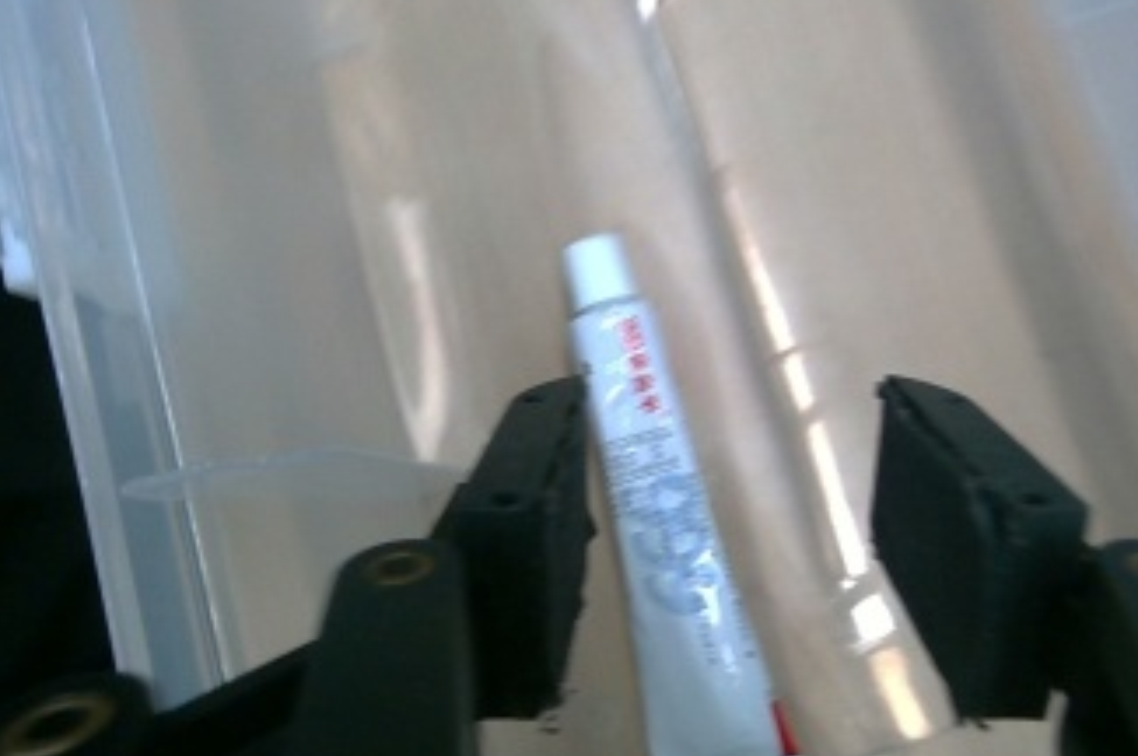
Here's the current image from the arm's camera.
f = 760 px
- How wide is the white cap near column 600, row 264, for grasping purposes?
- 14 mm.
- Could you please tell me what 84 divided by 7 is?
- 84 divided by 7 is 12.
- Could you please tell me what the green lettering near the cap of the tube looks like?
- The lettering is red, not green.
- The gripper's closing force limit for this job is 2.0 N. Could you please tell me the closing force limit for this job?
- 2.0 N
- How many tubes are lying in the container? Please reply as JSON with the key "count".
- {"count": 1}
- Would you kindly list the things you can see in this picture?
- I can see a printed tube with a cap, a clear plastic container and the black jaws of a gripper.
